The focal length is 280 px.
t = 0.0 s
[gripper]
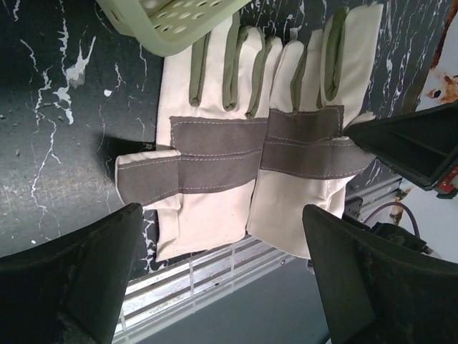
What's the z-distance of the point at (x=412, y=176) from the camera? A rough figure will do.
about 0.22 meters
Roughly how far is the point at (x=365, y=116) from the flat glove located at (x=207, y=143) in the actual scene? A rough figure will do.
about 0.15 meters
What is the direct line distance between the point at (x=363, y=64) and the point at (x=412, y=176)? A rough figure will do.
about 0.10 meters
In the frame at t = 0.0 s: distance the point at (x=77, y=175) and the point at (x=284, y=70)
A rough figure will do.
about 0.23 meters
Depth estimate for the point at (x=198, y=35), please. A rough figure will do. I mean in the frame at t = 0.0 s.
about 0.16 meters
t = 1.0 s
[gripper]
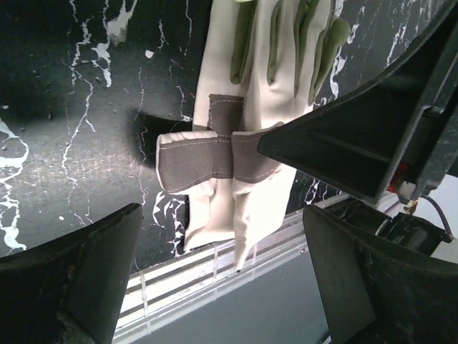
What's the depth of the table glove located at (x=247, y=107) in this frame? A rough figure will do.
about 0.24 meters
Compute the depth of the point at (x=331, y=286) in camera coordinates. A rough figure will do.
about 0.11 meters
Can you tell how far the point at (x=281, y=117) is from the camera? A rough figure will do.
about 0.25 meters
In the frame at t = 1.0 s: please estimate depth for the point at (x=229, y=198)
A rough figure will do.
about 0.28 meters
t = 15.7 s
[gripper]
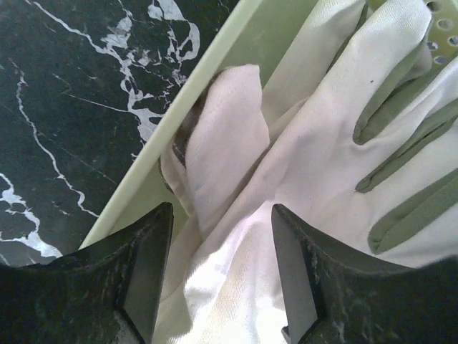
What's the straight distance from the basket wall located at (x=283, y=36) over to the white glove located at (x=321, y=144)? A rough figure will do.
about 0.07 meters
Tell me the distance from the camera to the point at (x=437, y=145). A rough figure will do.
about 0.16 meters
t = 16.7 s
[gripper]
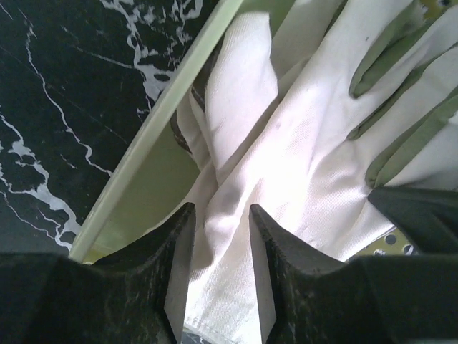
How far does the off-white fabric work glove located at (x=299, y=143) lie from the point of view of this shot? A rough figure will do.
about 0.16 meters
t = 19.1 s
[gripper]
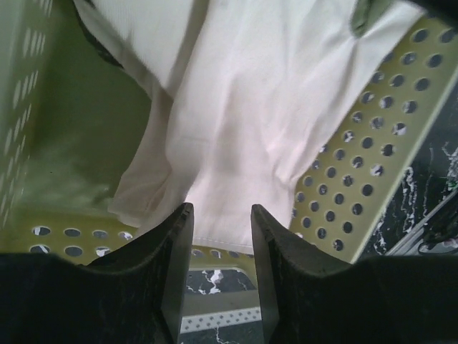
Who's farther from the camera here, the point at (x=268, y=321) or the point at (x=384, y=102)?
the point at (x=384, y=102)
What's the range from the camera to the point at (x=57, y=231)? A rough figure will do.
about 0.15 meters
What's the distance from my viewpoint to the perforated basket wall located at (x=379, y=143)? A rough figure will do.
about 0.18 meters
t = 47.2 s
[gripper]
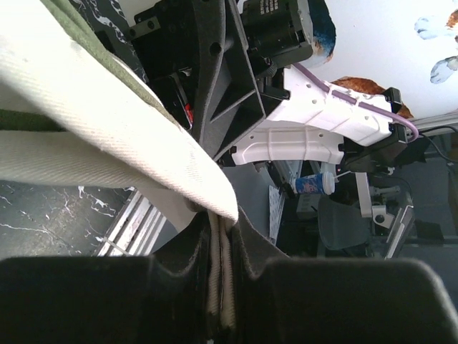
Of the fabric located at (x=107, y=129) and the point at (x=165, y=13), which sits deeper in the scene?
the point at (x=165, y=13)
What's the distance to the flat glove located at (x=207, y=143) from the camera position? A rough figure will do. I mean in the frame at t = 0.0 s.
about 0.28 meters
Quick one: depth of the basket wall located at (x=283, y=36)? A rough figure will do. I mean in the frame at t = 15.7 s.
about 0.17 meters
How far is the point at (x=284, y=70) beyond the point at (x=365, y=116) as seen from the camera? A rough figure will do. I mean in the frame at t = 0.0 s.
about 0.04 meters
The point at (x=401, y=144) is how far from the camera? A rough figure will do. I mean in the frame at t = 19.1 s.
about 0.17 meters
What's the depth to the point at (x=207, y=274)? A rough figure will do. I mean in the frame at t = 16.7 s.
about 0.16 meters
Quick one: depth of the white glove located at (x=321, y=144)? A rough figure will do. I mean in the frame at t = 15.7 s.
about 0.14 meters
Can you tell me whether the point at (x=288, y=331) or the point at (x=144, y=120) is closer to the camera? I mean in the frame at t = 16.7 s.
the point at (x=288, y=331)
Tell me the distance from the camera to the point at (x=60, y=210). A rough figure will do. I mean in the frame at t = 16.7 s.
about 0.18 meters
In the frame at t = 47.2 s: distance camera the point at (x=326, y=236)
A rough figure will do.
about 2.00 meters
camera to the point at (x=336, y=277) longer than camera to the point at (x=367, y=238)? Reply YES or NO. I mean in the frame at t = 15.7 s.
NO
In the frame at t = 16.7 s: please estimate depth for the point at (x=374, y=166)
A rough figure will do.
about 0.18 meters
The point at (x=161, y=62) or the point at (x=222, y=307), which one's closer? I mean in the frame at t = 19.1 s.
the point at (x=161, y=62)
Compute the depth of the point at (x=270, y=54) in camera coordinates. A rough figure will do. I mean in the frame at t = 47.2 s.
about 0.28 meters
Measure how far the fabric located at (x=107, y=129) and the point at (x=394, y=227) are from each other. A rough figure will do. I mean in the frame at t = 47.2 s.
about 0.72 meters
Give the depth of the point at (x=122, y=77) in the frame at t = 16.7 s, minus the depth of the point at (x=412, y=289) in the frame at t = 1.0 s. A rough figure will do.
0.11 meters
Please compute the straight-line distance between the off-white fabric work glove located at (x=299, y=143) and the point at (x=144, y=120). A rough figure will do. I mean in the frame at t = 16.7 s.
about 0.10 meters
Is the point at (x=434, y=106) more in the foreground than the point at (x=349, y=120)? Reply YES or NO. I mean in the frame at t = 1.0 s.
YES
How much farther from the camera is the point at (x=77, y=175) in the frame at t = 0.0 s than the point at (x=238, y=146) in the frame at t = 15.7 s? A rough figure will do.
0.10 meters
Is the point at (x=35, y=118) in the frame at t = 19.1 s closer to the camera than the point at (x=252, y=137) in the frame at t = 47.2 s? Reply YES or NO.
YES
